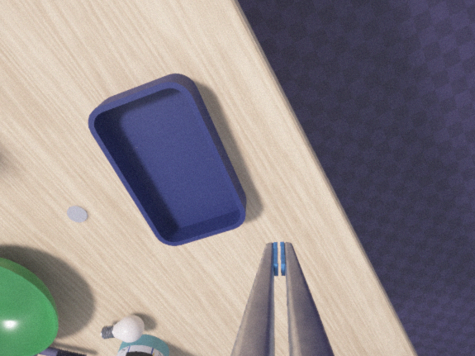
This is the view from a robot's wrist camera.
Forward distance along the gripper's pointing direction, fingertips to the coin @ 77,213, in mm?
162 mm
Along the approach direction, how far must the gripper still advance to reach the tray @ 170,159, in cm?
16.5 cm
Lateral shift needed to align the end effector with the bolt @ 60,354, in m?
0.238 m left
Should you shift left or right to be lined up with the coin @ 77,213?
left
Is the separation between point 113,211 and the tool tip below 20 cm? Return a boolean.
false
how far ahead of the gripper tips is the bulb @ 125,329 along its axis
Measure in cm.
13.6 cm
